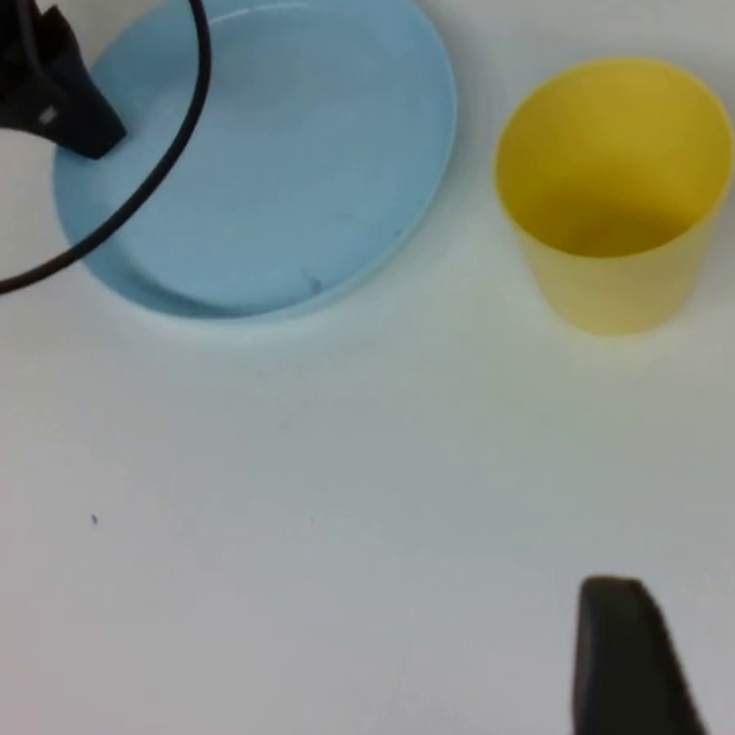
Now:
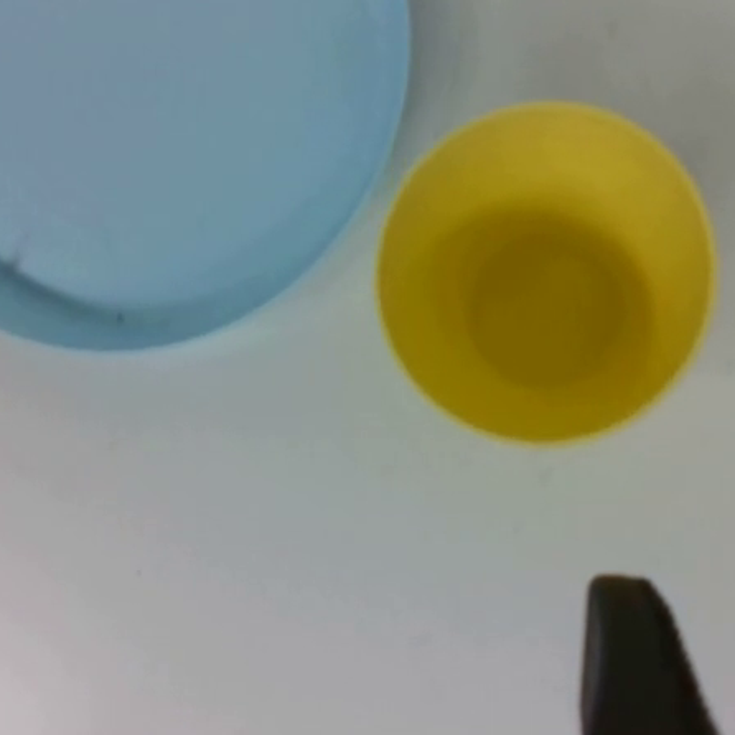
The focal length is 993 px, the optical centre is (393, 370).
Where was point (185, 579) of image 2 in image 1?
[342, 524]
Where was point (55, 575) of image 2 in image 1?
[232, 538]
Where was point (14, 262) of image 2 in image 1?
[196, 306]
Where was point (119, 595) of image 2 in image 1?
[287, 546]
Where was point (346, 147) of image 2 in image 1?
[444, 190]
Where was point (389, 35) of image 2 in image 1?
[468, 115]
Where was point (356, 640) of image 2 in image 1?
[492, 551]
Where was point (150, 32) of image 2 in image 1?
[294, 142]
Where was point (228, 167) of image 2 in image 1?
[356, 217]
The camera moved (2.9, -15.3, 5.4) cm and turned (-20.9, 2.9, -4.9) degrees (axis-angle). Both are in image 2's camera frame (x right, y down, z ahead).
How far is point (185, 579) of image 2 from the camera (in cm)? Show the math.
Match in image 1: (342, 524)
Lens distortion: small
Corrected for the turn = (342, 524) rotated by (20.9, -2.9, 4.9) degrees = (293, 150)
Parallax in y = 150 - 579 = -429 px
Pixels from centre = 150 - 370 = -220 px
Depth = (focal length * move down - pixels from centre * move ahead) / parallax = (993 * (-15.3) - (-220) * 5.4) / (-429) = (-15192.9 - (-1188)) / (-429) = -14004.9 / (-429) = 32.6 cm
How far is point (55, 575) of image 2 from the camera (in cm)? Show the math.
Match in image 1: (232, 538)
Lens distortion: small
Corrected for the turn = (232, 538) rotated by (20.9, -2.9, 4.9) degrees = (180, 155)
Parallax in y = 155 - 575 = -420 px
Pixels from centre = 155 - 370 = -215 px
Depth = (focal length * move down - pixels from centre * move ahead) / parallax = (993 * (-15.3) - (-215) * 5.4) / (-420) = (-15192.9 - (-1161)) / (-420) = -14031.9 / (-420) = 33.4 cm
